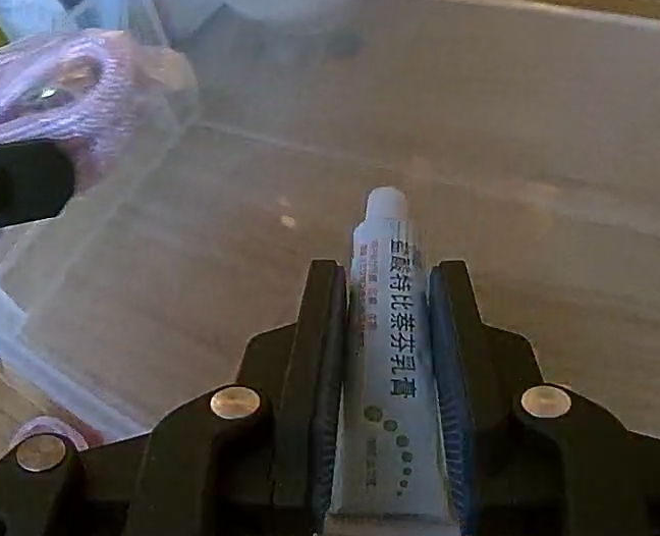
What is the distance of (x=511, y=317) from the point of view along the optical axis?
7.68 inches

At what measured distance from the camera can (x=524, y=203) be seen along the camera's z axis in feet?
0.716

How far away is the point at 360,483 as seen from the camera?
0.297ft

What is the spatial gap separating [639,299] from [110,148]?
0.162 meters

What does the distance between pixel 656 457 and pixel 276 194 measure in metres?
0.196

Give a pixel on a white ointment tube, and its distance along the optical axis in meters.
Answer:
(388,339), 0.106 meters

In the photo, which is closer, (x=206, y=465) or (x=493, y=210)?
(x=206, y=465)

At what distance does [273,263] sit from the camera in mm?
229

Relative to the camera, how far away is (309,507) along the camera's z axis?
0.071 metres

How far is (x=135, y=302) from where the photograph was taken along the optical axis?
0.231 m

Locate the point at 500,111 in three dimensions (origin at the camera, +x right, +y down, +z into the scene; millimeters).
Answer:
(59, -53, 206)

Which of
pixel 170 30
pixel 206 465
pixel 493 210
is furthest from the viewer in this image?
pixel 170 30

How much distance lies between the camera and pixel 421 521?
8.6 centimetres

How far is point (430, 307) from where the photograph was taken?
111 mm

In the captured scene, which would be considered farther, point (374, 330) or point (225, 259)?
point (225, 259)

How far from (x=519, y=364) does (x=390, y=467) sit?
0.080 feet

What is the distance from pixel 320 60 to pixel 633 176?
0.123 meters

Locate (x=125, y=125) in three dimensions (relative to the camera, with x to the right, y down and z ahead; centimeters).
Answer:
(-5.0, -3.3, 14.5)

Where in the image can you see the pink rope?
[57,85]
